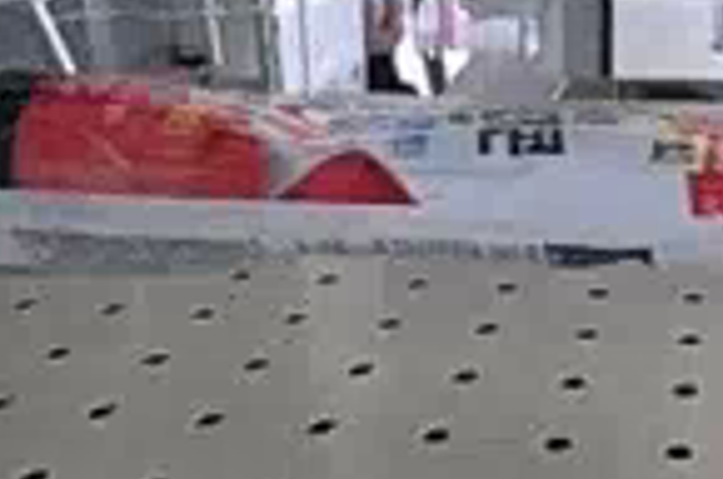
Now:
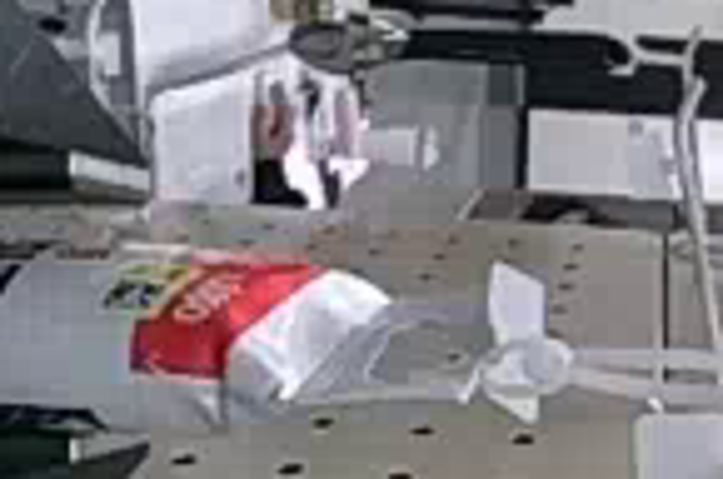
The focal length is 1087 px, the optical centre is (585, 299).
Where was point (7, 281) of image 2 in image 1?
[561, 144]
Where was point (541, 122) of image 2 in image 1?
[622, 6]
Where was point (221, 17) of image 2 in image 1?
out of view
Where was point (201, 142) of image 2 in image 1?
[319, 38]
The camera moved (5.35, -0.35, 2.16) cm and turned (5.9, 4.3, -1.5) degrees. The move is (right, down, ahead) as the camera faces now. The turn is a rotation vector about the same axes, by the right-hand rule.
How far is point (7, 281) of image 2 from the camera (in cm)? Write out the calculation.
Match in image 1: (561, 144)
Lens distortion: small
Corrected for the turn = (561, 144) rotated by (-5.9, -4.3, 1.5) degrees = (482, 255)
Parallax in x = 482 - 7 = 475 px
Pixels from centre = 482 - 585 = -103 px
Depth = (focal length × move right - pixels from centre × move ahead) / parallax = (1087 × 5.35 - (-103) × 2.16) / 475 = (5815.45 - (-222.48)) / 475 = 6037.93 / 475 = 12.7 cm
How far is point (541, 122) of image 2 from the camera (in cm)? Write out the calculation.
Match in image 1: (622, 6)
Lens distortion: small
Corrected for the turn = (622, 6) rotated by (-5.9, -4.3, 1.5) degrees = (546, 123)
Parallax in x = 546 - 541 = 5 px, too small to triangulate
Depth by eye ≈ 507.9 cm
